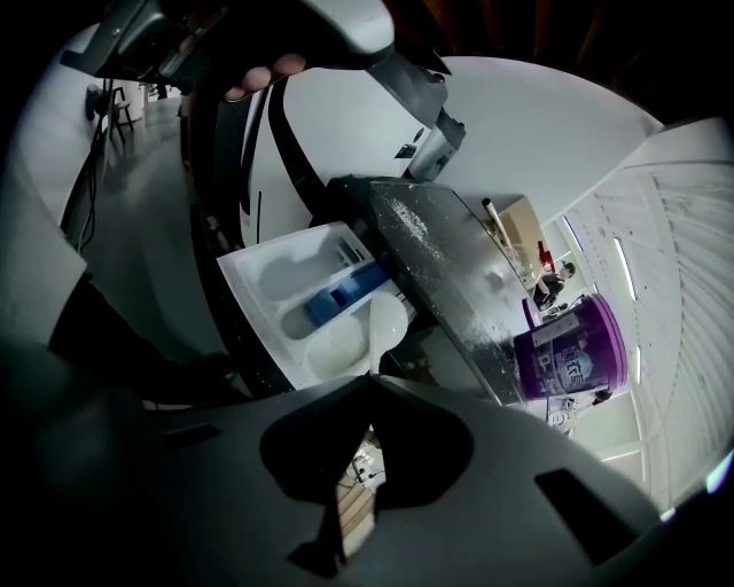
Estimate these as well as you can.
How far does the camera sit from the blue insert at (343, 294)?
195 millimeters.

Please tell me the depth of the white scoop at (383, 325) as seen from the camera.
I'd estimate 122 millimeters.

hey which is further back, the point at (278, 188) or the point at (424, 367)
It would be the point at (278, 188).

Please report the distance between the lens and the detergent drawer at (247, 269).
Maybe 136 millimeters.

